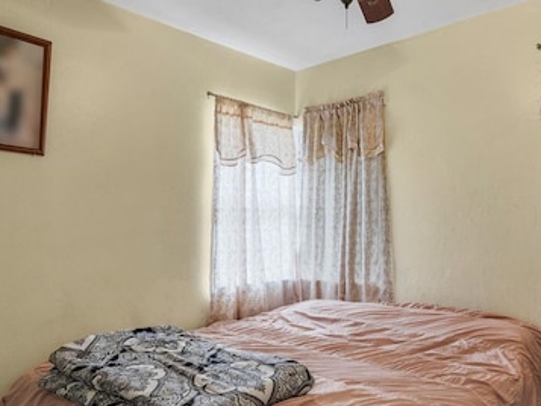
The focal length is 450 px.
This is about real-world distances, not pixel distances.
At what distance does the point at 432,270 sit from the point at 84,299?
217cm

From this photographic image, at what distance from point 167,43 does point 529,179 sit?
8.07 feet

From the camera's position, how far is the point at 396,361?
2.08 m

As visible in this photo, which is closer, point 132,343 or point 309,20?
point 132,343

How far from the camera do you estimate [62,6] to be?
277cm

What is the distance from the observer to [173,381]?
5.47 ft

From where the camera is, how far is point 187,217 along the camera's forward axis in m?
3.20

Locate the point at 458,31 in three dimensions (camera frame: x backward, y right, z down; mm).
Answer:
(-2934, 1246, -1128)

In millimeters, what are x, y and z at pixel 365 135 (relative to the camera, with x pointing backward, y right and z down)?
(-3379, 729, -500)

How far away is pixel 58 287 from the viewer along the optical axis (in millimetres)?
2634

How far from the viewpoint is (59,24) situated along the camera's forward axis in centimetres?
275

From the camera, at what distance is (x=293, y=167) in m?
3.84

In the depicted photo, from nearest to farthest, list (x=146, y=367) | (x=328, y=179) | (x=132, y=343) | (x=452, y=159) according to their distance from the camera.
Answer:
(x=146, y=367)
(x=132, y=343)
(x=452, y=159)
(x=328, y=179)

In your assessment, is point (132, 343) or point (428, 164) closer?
point (132, 343)

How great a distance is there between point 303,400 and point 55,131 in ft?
6.58

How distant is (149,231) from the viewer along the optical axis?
119 inches

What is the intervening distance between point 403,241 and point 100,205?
198 centimetres

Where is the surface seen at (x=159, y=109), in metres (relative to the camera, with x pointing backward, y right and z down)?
(-3.13, -0.69, -0.59)

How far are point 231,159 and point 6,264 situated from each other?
152cm

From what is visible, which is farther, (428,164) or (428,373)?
(428,164)

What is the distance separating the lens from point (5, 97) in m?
2.51

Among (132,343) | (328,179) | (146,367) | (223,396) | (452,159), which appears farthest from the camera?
(328,179)

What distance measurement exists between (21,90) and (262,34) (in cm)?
152
